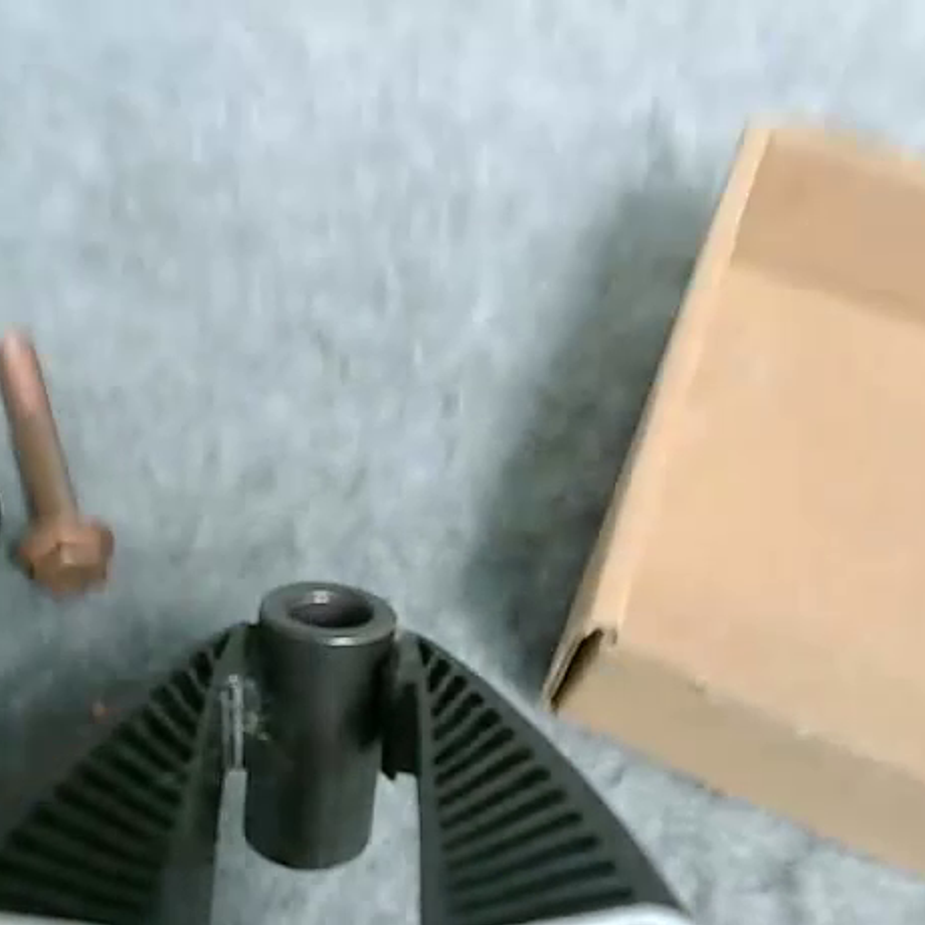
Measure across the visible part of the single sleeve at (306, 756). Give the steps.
Real span ≈ 3.9 cm
Edge pixels: (291, 867), (331, 585)
Span in pixels = √((331 − 291)² + (867 − 585)²) = 285 px
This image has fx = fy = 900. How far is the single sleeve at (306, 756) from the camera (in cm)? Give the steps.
Distance = focal length × real span / span in pixels = 900 × 3.9 / 285 = 12.3 cm
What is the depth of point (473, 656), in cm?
18.9
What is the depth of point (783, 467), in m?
0.22
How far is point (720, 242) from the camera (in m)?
0.21
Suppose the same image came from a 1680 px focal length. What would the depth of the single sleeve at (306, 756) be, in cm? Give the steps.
Distance = focal length × real span / span in pixels = 1680 × 3.9 / 285 = 23.0 cm
